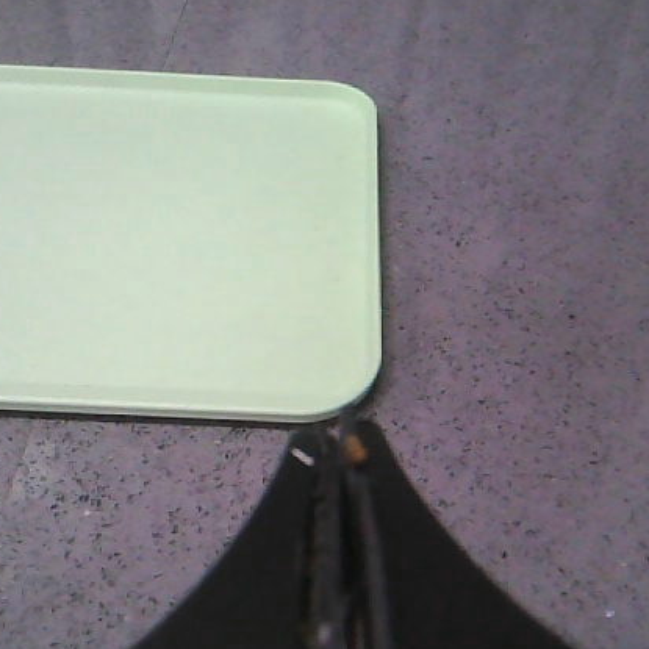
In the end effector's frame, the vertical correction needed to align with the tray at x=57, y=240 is 2 in down.
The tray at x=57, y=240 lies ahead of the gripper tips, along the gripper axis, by 11 in.
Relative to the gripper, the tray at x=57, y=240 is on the left.
